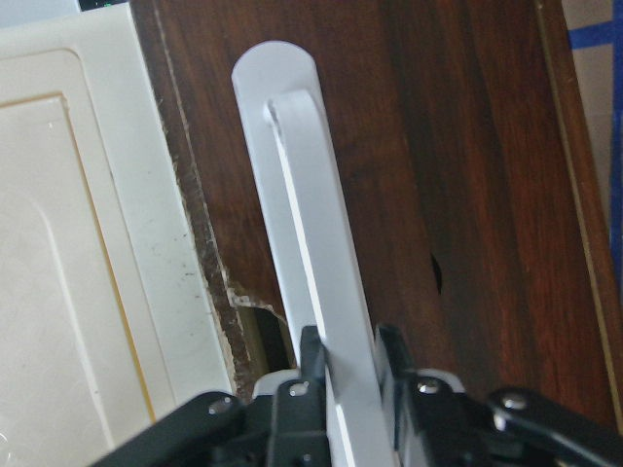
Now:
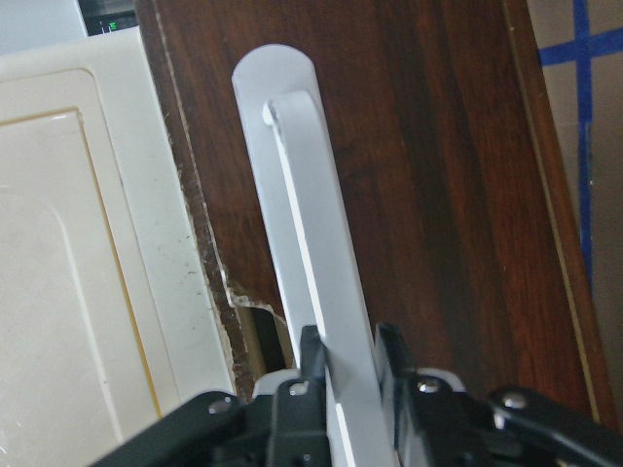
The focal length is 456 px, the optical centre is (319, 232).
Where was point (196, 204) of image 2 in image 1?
[193, 200]
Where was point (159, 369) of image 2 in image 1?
[154, 378]
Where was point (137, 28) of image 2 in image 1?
[127, 5]
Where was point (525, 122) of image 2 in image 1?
[552, 110]
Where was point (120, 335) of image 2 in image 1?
[111, 341]
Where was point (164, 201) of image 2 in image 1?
[158, 196]
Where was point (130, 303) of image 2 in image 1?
[123, 306]
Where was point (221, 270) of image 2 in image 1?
[222, 271]
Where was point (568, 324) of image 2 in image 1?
[595, 329]
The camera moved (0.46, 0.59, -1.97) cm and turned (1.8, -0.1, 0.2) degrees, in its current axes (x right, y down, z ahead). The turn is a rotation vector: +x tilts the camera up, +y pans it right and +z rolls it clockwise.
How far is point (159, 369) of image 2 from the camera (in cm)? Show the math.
Match in image 1: (154, 378)
Lens distortion: small
With the camera's turn undone = (154, 378) rotated by (-1.8, 0.1, -0.2) degrees = (154, 394)
Shift in y = 394 - 369 = 25 px
Pixels from centre = 394 - 232 = 162 px
Depth = (focal length * move down - pixels from centre * move ahead) / shift = (456 * 0.59 - 162 * (-1.97)) / 25 = (269.04 - (-319.14)) / 25 = 588.18 / 25 = 23.5 cm
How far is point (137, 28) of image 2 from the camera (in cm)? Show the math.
Match in image 1: (127, 5)
Lens distortion: small
With the camera's turn undone = (127, 5) rotated by (-1.8, 0.1, -0.2) degrees = (130, 23)
Shift in x = 130 - 137 = -7 px, too small to triangulate
Estimated depth: about 23.4 cm
